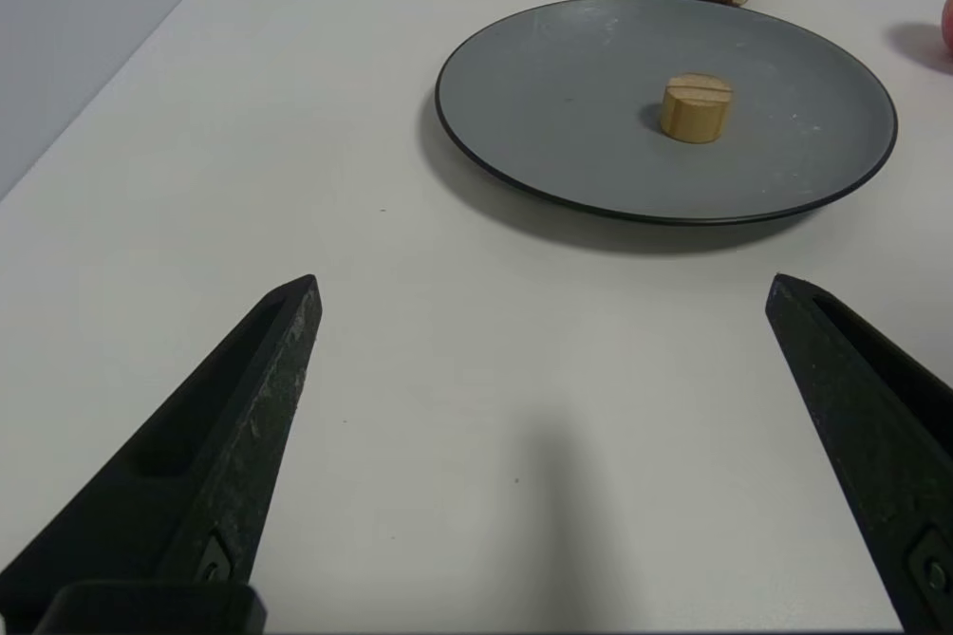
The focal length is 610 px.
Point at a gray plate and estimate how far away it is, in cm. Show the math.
Location: (551, 153)
Opposite edges: (436, 110), (895, 110)
Size in pixels = 895 - 436 = 459 px
Physical size ~ 21.7 cm
Distance = focal length * physical size / size in pixels = 610 * 21.7 / 459 = 28.8 cm
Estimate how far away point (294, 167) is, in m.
0.308
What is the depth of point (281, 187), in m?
0.297
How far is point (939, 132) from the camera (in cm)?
31.1
